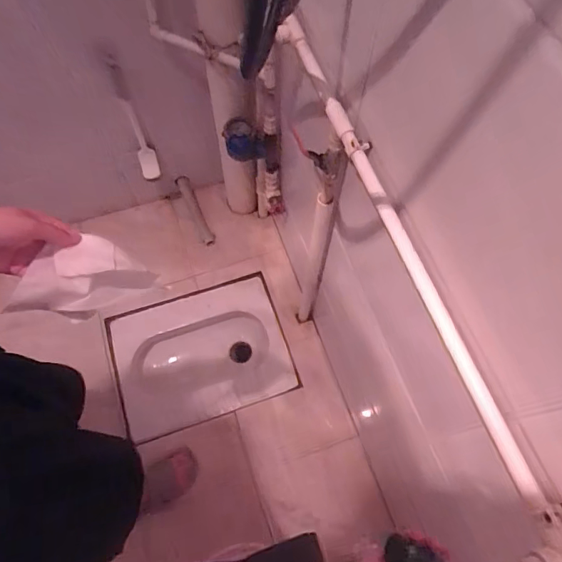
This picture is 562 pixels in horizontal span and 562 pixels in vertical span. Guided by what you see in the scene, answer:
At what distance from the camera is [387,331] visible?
1394 mm

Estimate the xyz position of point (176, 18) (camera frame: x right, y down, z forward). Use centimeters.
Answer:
(-23.6, -59.3, 101.3)

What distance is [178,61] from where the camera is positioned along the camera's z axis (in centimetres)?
113.6

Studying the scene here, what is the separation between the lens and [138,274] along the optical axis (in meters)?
0.514

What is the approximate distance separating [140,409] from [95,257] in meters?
1.045

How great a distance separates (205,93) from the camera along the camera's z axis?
1251mm

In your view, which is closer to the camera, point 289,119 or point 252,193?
point 289,119

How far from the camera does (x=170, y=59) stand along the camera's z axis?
114.0cm

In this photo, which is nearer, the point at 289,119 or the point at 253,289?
the point at 289,119

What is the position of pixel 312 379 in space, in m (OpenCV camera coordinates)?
(0.102, 0.319, 1.445)

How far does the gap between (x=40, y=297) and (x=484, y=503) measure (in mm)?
1176

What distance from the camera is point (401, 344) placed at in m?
1.373

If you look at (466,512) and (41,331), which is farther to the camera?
(41,331)

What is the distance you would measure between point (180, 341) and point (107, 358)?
25.2cm

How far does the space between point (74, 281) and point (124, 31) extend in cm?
88.0

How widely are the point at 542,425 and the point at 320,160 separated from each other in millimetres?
489

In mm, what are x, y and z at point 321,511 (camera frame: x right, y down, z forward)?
(118, 674, 1309)

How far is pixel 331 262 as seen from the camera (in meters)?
1.447

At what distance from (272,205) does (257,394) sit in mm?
598

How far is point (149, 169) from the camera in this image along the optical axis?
1412 mm

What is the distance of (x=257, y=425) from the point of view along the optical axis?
140.9cm

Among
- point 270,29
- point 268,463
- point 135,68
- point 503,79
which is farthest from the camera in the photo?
point 268,463

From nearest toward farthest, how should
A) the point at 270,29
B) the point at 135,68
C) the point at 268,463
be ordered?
1. the point at 270,29
2. the point at 135,68
3. the point at 268,463
